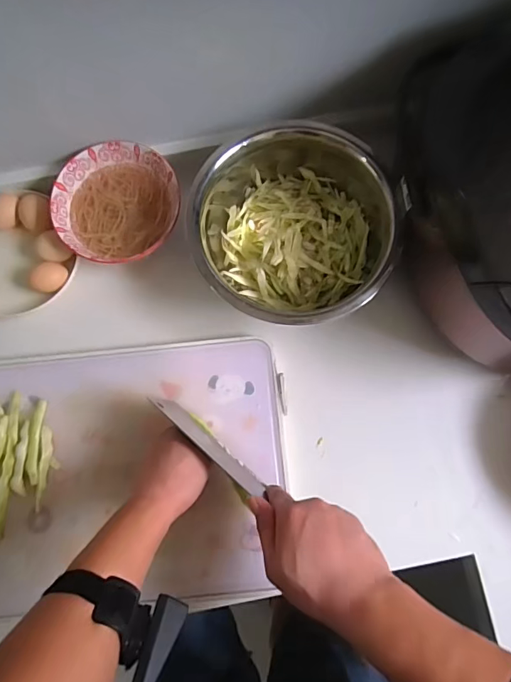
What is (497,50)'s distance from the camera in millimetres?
424

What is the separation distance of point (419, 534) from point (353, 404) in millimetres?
182

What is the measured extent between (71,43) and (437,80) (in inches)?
20.06

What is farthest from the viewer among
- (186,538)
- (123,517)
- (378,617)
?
(186,538)

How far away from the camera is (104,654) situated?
0.33 m

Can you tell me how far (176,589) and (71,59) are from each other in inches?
28.76

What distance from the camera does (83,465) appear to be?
1.871 ft

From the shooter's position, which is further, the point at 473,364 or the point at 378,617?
the point at 473,364

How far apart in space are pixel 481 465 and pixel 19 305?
0.66 metres

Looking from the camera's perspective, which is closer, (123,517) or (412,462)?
(123,517)

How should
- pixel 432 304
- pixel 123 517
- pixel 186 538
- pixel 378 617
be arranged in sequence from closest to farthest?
pixel 378 617, pixel 123 517, pixel 186 538, pixel 432 304

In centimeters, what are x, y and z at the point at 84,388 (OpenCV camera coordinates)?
(-22.8, 6.3, 58.8)

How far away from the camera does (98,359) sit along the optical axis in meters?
0.59

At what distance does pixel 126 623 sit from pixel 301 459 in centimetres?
31.0

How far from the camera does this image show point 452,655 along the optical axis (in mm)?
310

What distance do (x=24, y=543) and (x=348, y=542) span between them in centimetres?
40.3

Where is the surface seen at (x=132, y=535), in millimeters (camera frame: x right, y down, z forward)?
(-111, 175, 399)

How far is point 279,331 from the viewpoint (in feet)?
2.01

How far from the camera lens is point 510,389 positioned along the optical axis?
61.4cm

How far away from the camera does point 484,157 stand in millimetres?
419

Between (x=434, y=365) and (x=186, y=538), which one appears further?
(x=434, y=365)

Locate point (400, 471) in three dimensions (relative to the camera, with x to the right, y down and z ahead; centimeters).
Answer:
(19.2, 17.3, 58.4)

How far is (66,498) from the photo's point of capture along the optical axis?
0.56m
